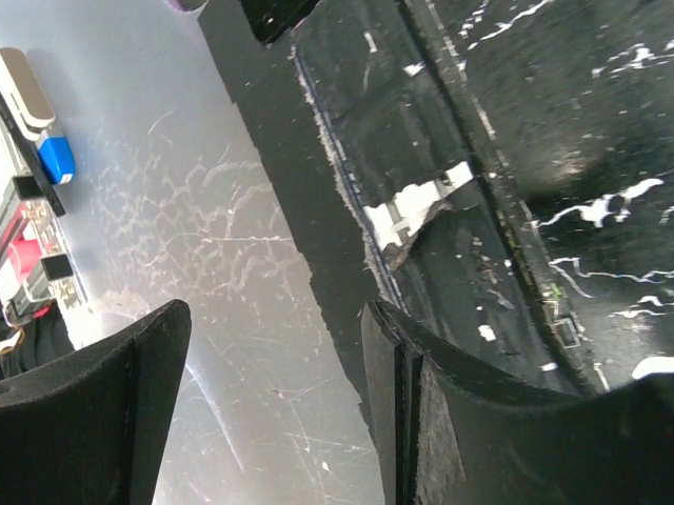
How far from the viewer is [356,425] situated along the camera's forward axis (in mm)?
284

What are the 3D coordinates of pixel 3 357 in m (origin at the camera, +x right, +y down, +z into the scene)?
(-0.711, 0.224, 0.908)

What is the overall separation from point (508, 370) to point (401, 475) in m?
0.133

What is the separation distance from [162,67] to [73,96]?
0.171 meters

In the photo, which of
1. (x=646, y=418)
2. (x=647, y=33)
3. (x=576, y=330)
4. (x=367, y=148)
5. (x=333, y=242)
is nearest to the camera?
(x=646, y=418)

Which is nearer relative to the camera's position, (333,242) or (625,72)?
(625,72)

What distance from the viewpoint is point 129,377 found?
95 mm

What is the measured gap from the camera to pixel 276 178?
0.283 m

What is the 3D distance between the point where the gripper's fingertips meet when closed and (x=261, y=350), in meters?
0.194

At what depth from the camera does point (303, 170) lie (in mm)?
267

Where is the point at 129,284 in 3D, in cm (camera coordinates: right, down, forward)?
(-21.5, 3.3, 45.4)

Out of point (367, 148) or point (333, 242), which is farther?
point (333, 242)

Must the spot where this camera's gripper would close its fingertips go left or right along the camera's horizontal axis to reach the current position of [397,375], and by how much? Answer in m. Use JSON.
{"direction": "right", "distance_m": 0.034}

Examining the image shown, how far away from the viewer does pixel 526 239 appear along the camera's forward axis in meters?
0.202

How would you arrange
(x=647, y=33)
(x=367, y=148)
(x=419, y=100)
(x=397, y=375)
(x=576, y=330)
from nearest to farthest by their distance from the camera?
1. (x=397, y=375)
2. (x=647, y=33)
3. (x=576, y=330)
4. (x=419, y=100)
5. (x=367, y=148)

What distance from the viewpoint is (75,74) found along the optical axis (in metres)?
0.426

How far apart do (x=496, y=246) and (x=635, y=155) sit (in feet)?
0.204

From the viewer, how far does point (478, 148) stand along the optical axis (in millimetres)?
206

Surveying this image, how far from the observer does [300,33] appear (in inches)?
9.90

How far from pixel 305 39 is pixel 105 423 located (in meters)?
0.226

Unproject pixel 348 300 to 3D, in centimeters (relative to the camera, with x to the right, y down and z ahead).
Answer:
(0.6, 2.8, 26.7)

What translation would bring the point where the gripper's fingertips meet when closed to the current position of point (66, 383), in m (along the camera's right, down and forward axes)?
(-0.026, 0.004, -0.073)

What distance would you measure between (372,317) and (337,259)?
0.430ft

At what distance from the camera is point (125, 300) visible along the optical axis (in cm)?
46.6

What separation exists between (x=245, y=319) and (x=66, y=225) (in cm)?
33.1

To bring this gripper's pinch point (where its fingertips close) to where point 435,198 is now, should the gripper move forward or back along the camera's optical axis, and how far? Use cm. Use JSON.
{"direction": "forward", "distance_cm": 7.6}

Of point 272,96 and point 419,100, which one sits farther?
point 272,96
